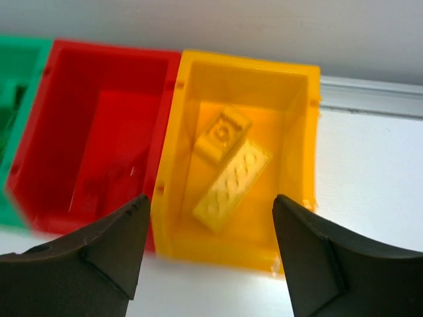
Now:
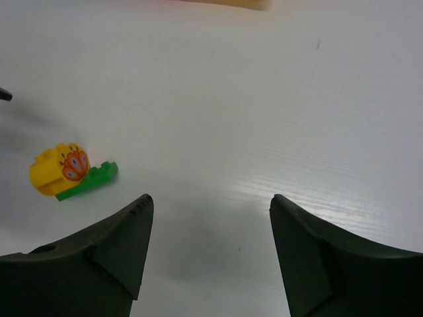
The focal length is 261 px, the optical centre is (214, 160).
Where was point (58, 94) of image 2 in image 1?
out of view
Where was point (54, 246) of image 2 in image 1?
on the gripper
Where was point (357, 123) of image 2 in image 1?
out of view
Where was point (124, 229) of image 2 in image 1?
on the gripper
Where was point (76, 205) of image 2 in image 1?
out of view
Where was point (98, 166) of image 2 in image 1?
out of view
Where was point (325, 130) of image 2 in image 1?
out of view
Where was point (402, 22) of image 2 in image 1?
out of view
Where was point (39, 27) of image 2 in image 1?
out of view
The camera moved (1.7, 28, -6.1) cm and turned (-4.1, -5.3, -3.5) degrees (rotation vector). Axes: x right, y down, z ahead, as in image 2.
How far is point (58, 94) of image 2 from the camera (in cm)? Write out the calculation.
In image 1: out of view, so can't triangulate
Estimated depth: about 33.1 cm
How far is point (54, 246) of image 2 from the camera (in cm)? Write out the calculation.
In image 1: it moves with the camera, so can't triangulate
Estimated depth: about 7.8 cm
